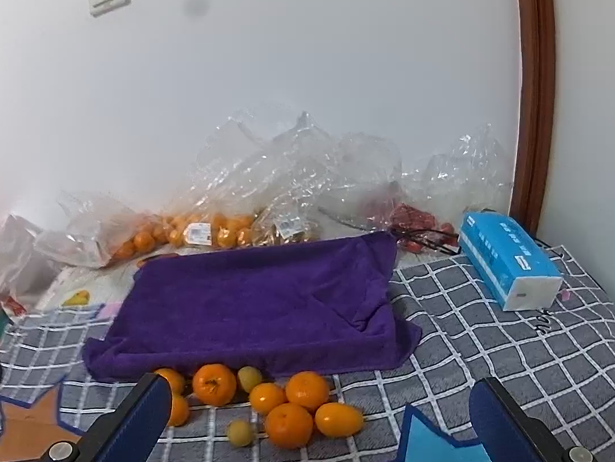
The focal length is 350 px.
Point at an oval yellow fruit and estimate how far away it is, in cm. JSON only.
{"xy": [337, 420], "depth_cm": 28.3}
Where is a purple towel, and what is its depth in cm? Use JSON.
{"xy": [290, 309], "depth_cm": 43.4}
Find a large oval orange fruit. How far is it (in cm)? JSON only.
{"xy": [214, 381], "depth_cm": 30.7}
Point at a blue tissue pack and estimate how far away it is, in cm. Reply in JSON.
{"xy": [518, 273], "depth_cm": 36.6}
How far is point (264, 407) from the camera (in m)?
0.302
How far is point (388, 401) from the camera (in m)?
0.317
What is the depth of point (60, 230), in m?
0.445
